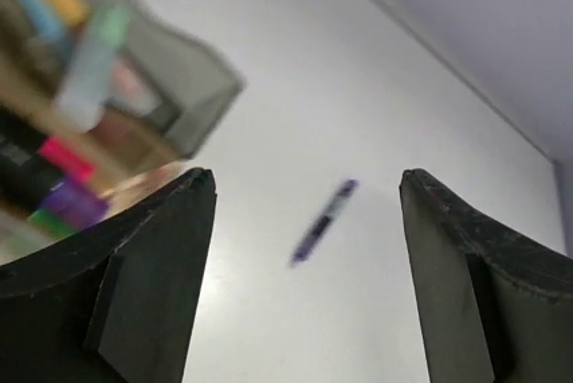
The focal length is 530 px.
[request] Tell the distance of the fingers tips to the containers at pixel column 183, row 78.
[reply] 24.9 centimeters
